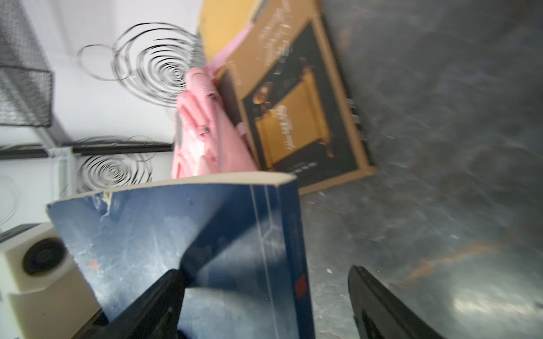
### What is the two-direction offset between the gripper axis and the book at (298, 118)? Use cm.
right 3.8 centimeters; up 4.1 centimeters

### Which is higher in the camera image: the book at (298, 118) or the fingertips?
the book at (298, 118)

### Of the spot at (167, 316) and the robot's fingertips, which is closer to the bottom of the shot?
the spot at (167, 316)

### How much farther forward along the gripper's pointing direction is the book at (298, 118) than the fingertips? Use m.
0.140 meters

